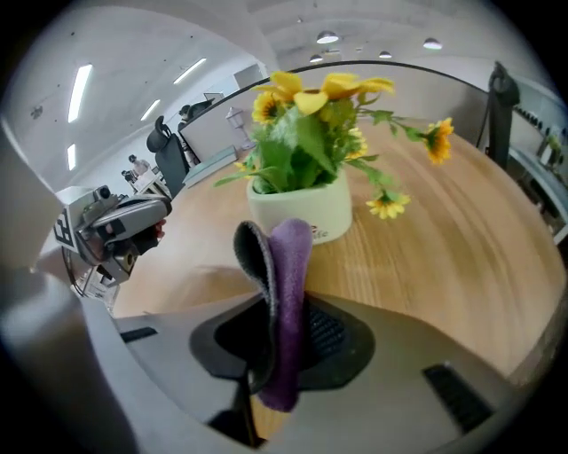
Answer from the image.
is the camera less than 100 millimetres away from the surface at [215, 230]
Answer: No.
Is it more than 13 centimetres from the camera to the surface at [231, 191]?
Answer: Yes.
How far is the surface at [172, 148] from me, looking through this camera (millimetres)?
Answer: 569 millimetres.
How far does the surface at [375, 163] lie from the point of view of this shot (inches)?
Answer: 8.8 inches.
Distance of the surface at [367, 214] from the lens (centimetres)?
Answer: 16.2 centimetres.
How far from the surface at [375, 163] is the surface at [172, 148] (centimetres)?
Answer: 93.9 centimetres.
